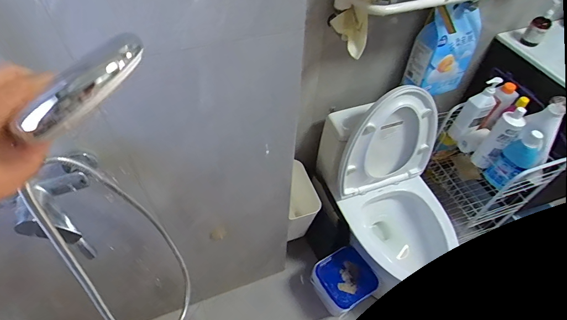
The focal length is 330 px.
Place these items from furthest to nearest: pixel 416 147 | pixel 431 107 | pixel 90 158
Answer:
pixel 416 147, pixel 431 107, pixel 90 158

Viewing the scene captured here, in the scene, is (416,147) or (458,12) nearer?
(458,12)

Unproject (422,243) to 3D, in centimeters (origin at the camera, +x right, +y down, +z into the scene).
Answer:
(56.6, 33.8, 134.4)

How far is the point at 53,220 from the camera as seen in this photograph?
652 mm

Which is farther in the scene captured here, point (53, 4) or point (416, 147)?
point (416, 147)

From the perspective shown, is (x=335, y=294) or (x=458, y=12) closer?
(x=458, y=12)

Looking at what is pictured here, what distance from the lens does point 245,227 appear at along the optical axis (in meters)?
1.116

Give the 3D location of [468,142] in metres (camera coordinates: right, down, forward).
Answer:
(0.703, -0.066, 1.256)

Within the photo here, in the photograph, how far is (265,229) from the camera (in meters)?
1.188

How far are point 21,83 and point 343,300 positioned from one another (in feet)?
3.939

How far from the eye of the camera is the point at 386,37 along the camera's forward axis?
110.4 centimetres

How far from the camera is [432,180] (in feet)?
4.906

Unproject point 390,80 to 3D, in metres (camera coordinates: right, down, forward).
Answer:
(0.414, -0.309, 1.278)

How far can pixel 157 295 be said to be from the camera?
1.228 meters

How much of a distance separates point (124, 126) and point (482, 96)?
1.150m

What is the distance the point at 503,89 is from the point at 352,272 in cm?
85.6

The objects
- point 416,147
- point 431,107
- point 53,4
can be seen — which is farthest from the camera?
point 416,147

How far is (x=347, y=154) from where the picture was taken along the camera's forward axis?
1.161 meters

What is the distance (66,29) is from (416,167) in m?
1.198

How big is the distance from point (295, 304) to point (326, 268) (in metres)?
0.229

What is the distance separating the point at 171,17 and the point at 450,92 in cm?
103.8

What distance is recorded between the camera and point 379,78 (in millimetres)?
1284

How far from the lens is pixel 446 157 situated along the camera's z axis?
145.7 cm
